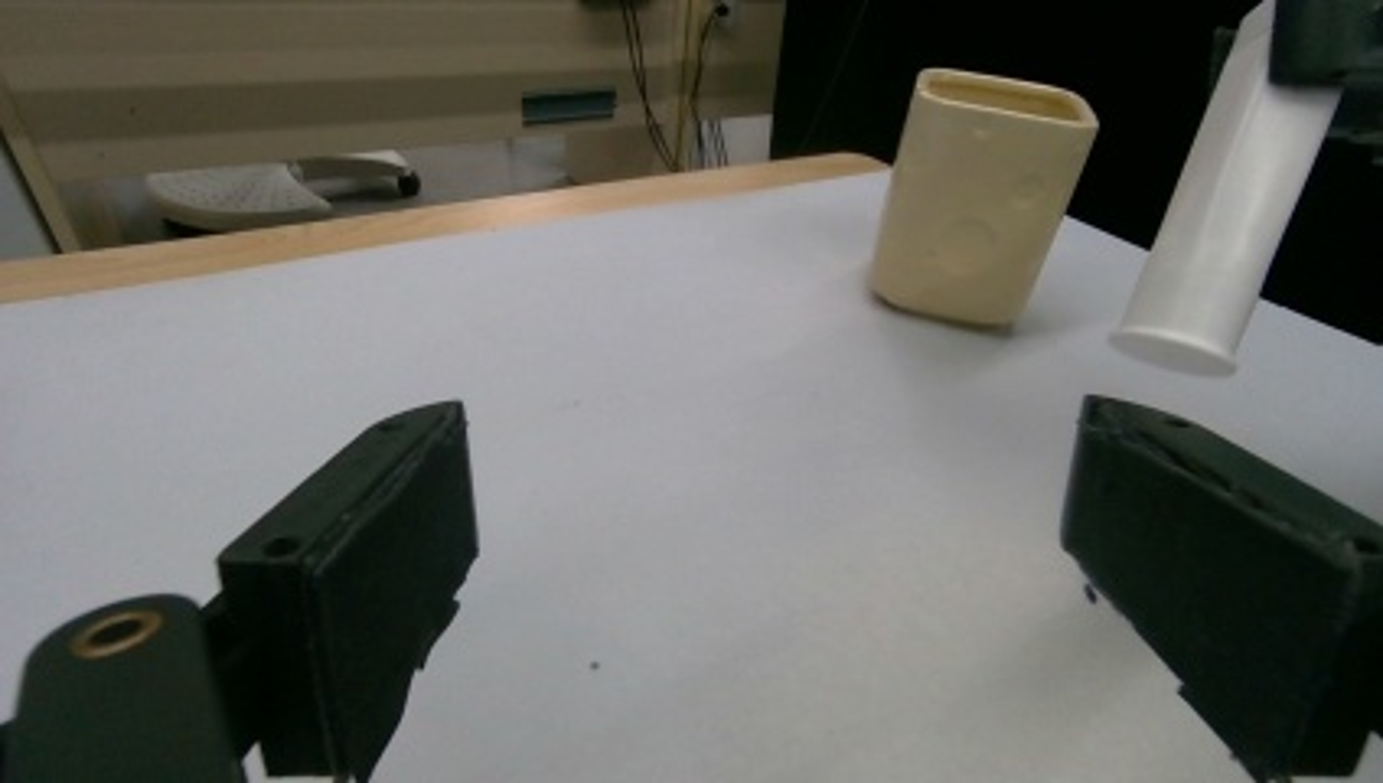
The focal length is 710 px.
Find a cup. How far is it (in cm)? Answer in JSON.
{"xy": [980, 197], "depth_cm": 33.1}
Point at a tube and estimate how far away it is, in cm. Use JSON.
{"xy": [1224, 213], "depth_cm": 15.9}
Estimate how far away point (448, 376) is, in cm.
30.2
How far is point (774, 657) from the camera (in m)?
0.206
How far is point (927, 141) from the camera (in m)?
0.328
